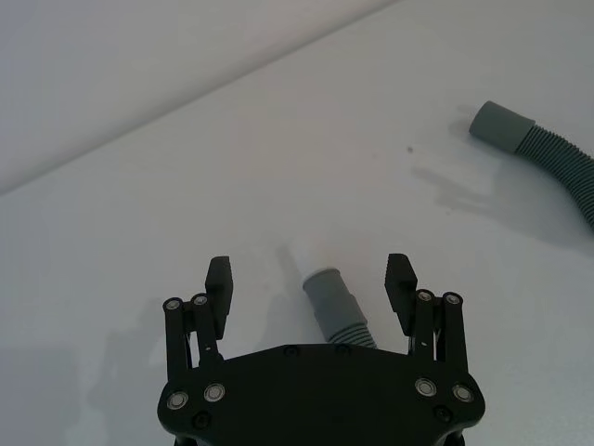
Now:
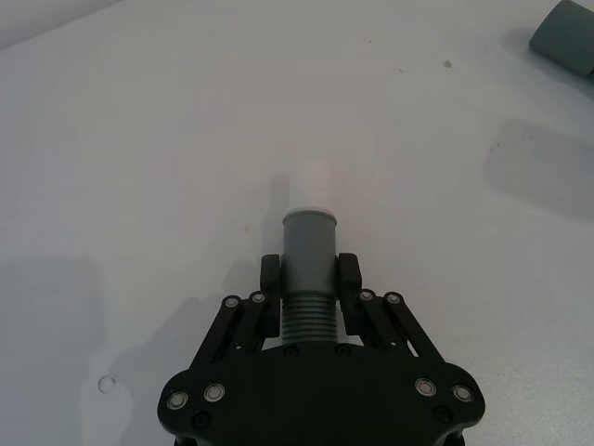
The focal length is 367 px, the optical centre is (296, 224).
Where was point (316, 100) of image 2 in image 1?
[311, 186]
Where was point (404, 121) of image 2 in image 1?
[379, 197]
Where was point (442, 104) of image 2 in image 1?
[407, 182]
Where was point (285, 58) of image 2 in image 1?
[284, 155]
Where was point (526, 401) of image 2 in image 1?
[492, 409]
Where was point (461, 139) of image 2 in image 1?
[425, 208]
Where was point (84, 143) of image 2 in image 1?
[134, 232]
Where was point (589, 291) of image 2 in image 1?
[533, 318]
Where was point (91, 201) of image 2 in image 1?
[142, 277]
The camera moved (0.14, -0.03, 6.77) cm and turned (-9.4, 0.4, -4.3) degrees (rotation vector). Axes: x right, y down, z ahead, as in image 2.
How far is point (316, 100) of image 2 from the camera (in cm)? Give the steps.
Match in image 1: (311, 186)
Lens distortion: small
Without the rotation = (311, 186) rotated by (9.4, -0.4, 4.3) degrees = (314, 125)
Disparity in y = 125 − 100 = 25 px
Pixels from centre = 125 − 224 = -99 px
Depth = (focal length × move down − pixels from centre × move ahead) ÷ disparity = (367 × (-0.03) − (-99) × 6.77) ÷ 25 = (-11.01 − (-670.23)) ÷ 25 = 659.22 ÷ 25 = 26.4 cm
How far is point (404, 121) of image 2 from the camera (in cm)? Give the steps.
Match in image 1: (379, 197)
Lens distortion: small
Without the rotation = (379, 197) rotated by (9.4, -0.4, 4.3) degrees = (382, 142)
Disparity in x = 382 − 404 = -22 px
Pixels from centre = 382 − 296 = 86 px
Depth = (focal length × move right − pixels from centre × move ahead) ÷ disparity = (367 × 0.14 − 86 × 6.77) ÷ (-22) = (51.38 − 582.22) ÷ (-22) = -530.84 ÷ (-22) = 24.1 cm
